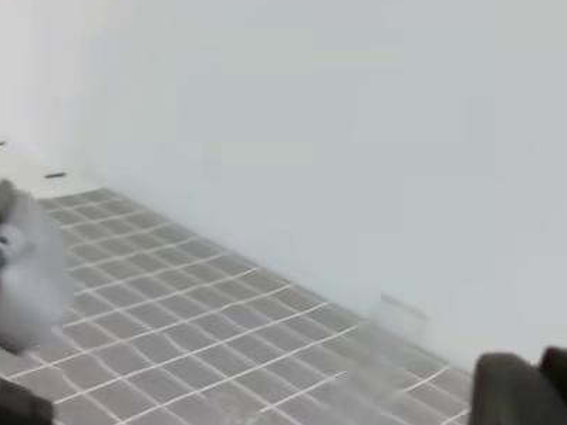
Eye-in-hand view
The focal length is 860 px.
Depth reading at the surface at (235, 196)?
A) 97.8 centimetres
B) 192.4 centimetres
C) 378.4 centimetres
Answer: A
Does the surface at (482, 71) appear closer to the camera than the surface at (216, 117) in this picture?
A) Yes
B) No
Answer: A
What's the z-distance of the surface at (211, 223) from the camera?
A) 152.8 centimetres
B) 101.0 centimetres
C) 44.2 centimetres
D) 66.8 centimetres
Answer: B
